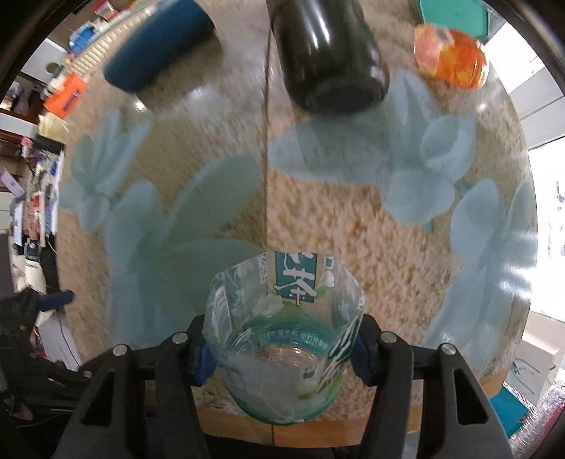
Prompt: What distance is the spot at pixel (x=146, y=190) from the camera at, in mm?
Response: About 159 millimetres

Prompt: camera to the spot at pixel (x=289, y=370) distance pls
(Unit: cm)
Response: About 6.2 centimetres

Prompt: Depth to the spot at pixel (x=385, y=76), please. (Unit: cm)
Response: About 9.1 centimetres

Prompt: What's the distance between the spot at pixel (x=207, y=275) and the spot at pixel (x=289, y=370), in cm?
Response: About 11.3 centimetres

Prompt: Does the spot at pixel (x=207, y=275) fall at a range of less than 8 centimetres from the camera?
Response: No

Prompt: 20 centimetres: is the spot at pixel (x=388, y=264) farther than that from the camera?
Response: No

